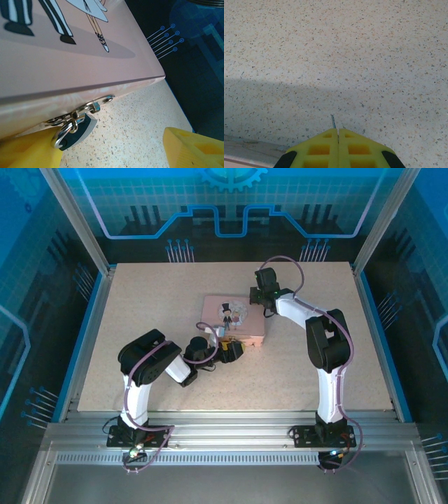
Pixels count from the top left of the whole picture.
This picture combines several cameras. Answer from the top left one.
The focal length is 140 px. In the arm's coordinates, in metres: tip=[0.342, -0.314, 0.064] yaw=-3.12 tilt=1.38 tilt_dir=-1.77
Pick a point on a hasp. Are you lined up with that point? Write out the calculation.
Hasp: pixel (91, 106)
Going straight down, the gripper lands at: (69, 151)
Error right in the picture ≈ -0.027 m, ignoring height (the point only appears right of the landing spot because of the viewpoint)
Error up in the picture ≈ 0.007 m
Picture right, in the arm's axes = (cos(yaw), sin(yaw)) = (cos(-3.12), sin(-3.12)) = (-1.000, -0.022)
Picture up, in the arm's axes = (-sin(yaw), cos(yaw)) = (0.022, -1.000)
Move = error right × picture right + error up × picture up = -0.027 × (-1.000, -0.022) + 0.007 × (0.022, -1.000) = (0.027, -0.006) m
New position = tip + move = (0.342, -0.314) + (0.027, -0.006) = (0.369, -0.320) m
Length of the move = √(0.027² + (-0.006)²) = 0.028 m
Lined up (within 0.02 m)? 0.028 ≥ 0.02, so no
